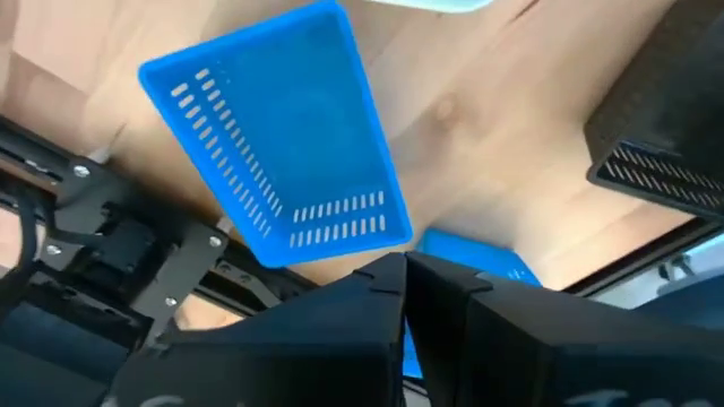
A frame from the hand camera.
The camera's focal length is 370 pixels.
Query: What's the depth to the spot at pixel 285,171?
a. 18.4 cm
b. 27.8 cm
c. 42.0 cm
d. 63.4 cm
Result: b
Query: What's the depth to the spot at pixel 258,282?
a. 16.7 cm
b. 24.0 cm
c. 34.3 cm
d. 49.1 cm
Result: c
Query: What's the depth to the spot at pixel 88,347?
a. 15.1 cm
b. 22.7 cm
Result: b
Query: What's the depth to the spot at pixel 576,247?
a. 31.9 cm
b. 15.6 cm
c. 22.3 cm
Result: a
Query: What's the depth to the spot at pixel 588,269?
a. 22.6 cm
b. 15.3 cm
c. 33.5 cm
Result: c
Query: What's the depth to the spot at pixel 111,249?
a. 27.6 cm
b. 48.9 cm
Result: a
